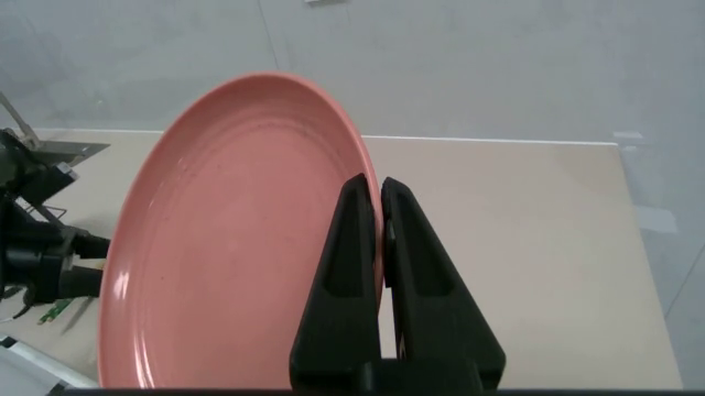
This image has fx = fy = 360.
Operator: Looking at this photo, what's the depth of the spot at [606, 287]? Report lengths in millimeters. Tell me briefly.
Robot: The distance between the lens and the spot at [606, 287] is 380 mm.
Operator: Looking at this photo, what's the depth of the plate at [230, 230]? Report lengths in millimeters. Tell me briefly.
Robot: The distance between the lens and the plate at [230, 230] is 172 mm.
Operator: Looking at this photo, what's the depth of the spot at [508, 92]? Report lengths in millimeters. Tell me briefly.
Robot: The distance between the lens and the spot at [508, 92] is 602 mm.
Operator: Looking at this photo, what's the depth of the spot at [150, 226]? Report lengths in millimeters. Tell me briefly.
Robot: The distance between the lens and the spot at [150, 226] is 193 mm.
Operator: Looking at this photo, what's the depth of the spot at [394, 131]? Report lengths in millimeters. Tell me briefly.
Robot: The distance between the lens and the spot at [394, 131] is 738 mm.
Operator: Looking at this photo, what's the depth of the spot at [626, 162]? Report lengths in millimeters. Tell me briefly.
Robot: The distance between the lens and the spot at [626, 162] is 592 mm.
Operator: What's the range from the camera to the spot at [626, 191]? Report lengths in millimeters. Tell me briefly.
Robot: The spot at [626, 191] sits 487 mm from the camera.
